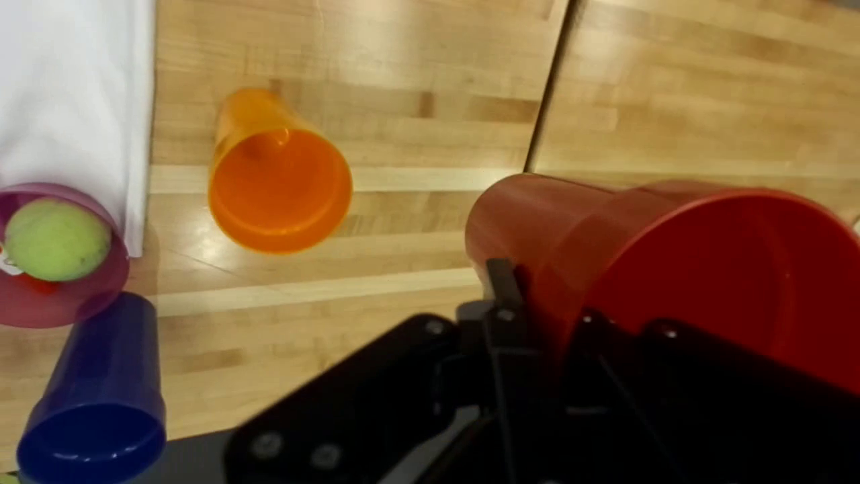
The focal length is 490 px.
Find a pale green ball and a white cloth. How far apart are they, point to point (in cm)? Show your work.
Pale green ball: at (58, 236), depth ≈ 35.0 cm
White cloth: at (76, 42), depth ≈ 34.5 cm
Gap in the image plane ≈ 13.6 cm
Depth gap = 35.0 − 34.5 = 0.5 cm
Straight-line distance = √(gap in the image plane² + depth gap²) = √(13.6² + 0.5²) = 13.6 cm
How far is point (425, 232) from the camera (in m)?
0.553
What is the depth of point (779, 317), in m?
0.166
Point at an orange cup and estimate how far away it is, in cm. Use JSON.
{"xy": [279, 175], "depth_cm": 37.4}
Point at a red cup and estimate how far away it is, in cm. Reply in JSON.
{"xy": [729, 259], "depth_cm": 17.2}
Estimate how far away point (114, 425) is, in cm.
38.5
